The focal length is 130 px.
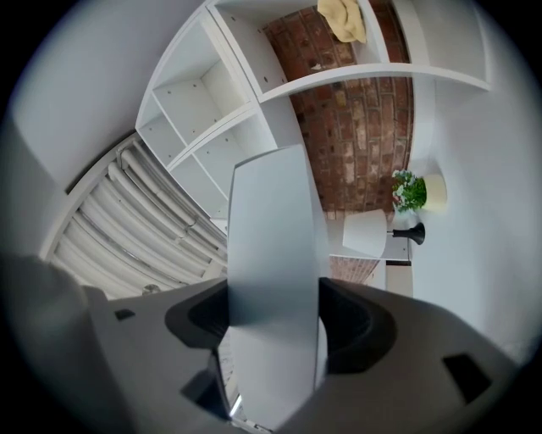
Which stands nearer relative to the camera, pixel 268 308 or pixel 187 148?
pixel 268 308

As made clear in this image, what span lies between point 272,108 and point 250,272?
361 millimetres

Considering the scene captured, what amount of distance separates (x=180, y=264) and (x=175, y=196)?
987mm

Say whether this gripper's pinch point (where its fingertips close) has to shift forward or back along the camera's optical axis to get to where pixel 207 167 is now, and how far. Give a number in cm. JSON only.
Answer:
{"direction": "forward", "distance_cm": 35.3}

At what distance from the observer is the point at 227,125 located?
0.940ft

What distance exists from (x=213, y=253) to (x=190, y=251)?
453mm

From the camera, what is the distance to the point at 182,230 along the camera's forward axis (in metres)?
1.155

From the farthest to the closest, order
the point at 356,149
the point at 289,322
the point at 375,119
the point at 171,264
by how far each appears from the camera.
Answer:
the point at 171,264 > the point at 356,149 > the point at 375,119 > the point at 289,322

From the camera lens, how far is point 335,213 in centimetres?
82.1

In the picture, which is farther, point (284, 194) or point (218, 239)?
point (218, 239)

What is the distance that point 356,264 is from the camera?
4.308 feet

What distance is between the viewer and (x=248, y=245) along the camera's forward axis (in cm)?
7.9

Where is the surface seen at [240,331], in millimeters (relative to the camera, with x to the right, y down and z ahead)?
(-25, 77, 68)

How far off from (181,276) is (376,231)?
212.5 cm

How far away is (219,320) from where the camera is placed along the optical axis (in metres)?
0.062

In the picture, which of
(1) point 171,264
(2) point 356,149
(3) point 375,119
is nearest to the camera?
(3) point 375,119

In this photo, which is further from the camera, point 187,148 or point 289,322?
point 187,148

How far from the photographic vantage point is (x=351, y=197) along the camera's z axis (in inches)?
26.70

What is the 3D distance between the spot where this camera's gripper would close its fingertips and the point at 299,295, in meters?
0.047

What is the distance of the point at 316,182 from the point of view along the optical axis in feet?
2.275

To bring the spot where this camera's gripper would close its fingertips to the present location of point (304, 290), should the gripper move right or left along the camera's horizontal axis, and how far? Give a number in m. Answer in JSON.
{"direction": "right", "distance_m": 0.022}

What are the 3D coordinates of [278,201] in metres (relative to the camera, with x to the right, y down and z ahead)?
(0.001, -0.010, 0.082)

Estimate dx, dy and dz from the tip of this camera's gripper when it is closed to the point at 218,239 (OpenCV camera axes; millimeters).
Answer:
(-745, 245, 1440)

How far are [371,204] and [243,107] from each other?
78.5 centimetres

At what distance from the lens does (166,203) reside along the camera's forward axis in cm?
100.5

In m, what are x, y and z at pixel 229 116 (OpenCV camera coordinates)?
(-0.120, -0.250, 0.264)

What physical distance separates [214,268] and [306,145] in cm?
195.6
